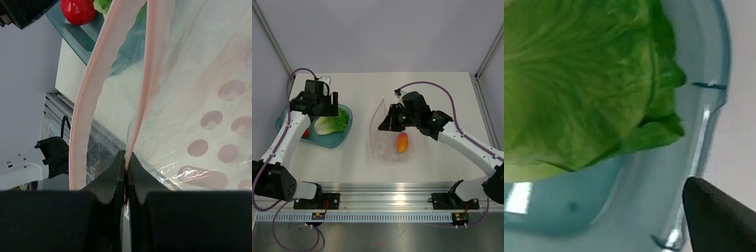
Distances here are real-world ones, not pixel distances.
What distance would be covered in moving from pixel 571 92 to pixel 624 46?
0.035 metres

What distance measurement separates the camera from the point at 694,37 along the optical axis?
262 millimetres

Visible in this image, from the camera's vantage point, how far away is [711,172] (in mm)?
352

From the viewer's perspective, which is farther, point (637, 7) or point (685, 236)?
point (685, 236)

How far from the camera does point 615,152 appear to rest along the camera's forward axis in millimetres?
226

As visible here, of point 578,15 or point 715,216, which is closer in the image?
point 715,216

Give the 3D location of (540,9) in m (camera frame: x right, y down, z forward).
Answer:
(-0.049, -0.064, 0.239)

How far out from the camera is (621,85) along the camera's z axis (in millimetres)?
218

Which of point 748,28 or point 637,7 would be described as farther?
point 748,28

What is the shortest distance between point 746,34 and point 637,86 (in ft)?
0.517

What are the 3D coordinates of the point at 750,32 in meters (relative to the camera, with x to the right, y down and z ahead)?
(0.091, -0.071, 0.342)

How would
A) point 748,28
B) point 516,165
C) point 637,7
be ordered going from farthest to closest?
point 748,28 → point 516,165 → point 637,7

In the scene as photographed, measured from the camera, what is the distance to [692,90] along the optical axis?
0.266m

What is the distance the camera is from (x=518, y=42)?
23.8cm

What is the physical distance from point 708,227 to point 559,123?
0.117m

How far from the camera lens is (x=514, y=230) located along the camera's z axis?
34.0cm

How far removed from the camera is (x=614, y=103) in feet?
0.715

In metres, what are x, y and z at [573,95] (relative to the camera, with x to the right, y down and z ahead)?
(-0.029, -0.015, 0.221)

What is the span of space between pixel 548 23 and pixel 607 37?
36mm

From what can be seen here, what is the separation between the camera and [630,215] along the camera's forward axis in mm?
313

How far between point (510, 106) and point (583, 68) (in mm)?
46

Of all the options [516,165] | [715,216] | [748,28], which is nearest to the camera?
[715,216]

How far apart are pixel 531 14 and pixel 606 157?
0.090 meters
